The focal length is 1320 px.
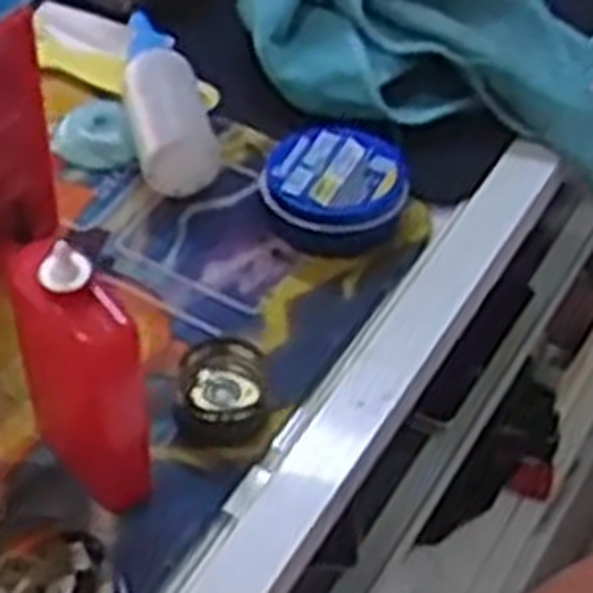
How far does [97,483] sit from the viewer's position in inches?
19.55

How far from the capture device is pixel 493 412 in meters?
1.310

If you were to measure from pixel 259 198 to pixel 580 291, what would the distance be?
0.868 metres

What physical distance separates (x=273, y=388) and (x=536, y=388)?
2.934 feet

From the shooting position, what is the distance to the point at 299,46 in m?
0.633

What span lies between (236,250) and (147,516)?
14.0 centimetres

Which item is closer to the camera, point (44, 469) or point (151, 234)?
point (44, 469)

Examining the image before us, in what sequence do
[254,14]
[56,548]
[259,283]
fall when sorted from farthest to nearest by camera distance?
[254,14] → [259,283] → [56,548]

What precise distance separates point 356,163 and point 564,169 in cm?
10.6

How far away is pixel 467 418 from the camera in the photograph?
1.255m

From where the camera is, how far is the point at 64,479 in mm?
504

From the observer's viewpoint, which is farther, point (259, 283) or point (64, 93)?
point (64, 93)

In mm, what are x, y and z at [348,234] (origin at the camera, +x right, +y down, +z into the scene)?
(22, -27, 578)

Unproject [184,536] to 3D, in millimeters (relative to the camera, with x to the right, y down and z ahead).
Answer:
(-41, 89, 486)

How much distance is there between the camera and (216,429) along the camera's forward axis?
51.5cm

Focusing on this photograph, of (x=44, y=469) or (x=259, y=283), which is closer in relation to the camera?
(x=44, y=469)

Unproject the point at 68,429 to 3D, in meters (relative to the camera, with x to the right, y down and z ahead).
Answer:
(-0.086, 0.050, 0.492)

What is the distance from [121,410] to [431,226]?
0.628 ft

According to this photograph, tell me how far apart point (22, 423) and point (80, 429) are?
4.1cm

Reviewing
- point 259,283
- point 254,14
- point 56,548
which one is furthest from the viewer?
point 254,14

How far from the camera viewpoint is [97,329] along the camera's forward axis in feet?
1.426

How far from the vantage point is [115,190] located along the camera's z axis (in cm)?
60.0

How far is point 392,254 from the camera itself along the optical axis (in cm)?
58.4
